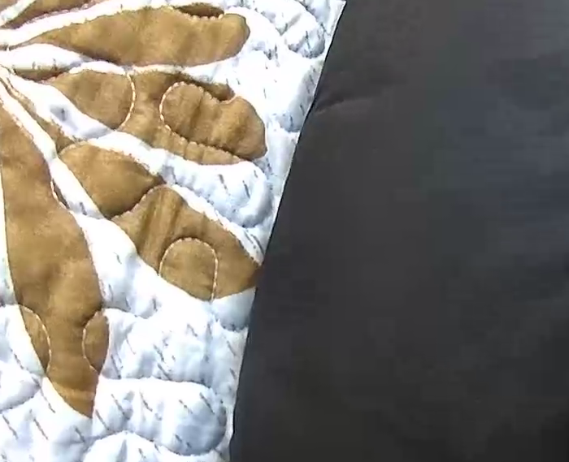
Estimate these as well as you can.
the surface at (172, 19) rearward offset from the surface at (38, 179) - 3.1 cm
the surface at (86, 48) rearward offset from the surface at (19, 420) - 2.8 cm
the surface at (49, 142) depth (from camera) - 13.4 cm
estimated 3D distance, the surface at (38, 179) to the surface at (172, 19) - 7.0 cm
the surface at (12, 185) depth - 12.5 cm
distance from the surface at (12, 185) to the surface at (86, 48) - 4.8 cm
